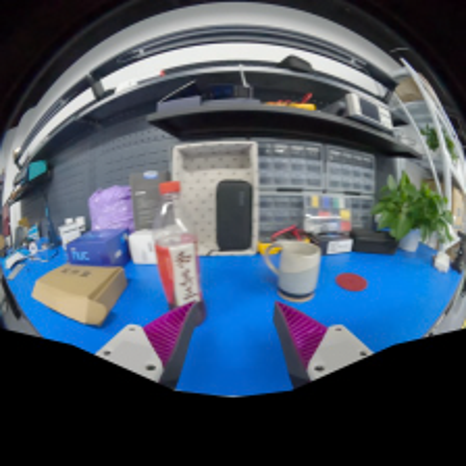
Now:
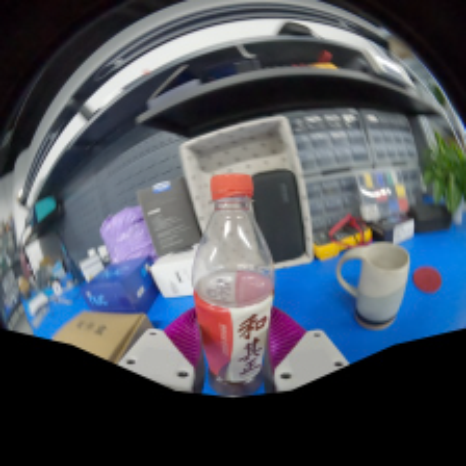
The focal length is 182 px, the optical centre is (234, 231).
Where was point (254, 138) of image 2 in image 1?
[230, 153]
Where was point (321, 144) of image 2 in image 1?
[281, 167]
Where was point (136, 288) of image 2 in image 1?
[115, 250]
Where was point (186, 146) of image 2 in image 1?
[177, 148]
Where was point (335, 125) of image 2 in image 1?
[298, 154]
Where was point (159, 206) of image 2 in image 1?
[145, 190]
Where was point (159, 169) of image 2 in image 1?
[147, 159]
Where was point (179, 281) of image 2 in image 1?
[150, 251]
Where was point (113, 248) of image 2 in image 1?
[97, 217]
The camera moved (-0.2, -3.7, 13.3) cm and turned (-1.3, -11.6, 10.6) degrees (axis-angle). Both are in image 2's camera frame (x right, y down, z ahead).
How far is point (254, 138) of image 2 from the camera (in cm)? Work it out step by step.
In image 1: (230, 153)
Lens distortion: too large to triangulate
Estimated depth ≈ 41.5 cm
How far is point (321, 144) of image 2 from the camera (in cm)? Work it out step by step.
In image 1: (281, 167)
Lens distortion: too large to triangulate
Estimated depth ≈ 40.9 cm
